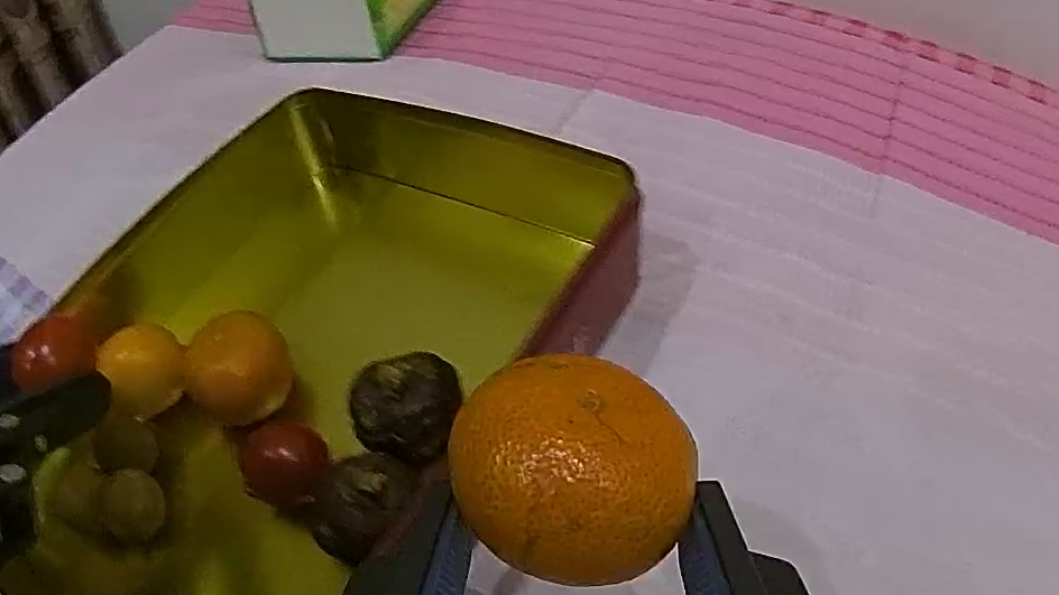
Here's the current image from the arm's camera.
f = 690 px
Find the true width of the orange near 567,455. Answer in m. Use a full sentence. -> The width across the orange near 567,455 works out to 0.040 meters.
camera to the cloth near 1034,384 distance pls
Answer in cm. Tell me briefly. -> The cloth near 1034,384 is at a depth of 22.3 centimeters.
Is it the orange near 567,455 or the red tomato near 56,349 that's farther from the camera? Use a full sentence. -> Out of the orange near 567,455 and the red tomato near 56,349, the one further from the camera is the red tomato.
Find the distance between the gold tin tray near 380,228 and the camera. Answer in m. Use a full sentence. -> The range from the camera to the gold tin tray near 380,228 is 0.292 meters.
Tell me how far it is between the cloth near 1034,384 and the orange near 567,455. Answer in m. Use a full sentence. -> The distance of the cloth near 1034,384 from the orange near 567,455 is about 0.216 meters.
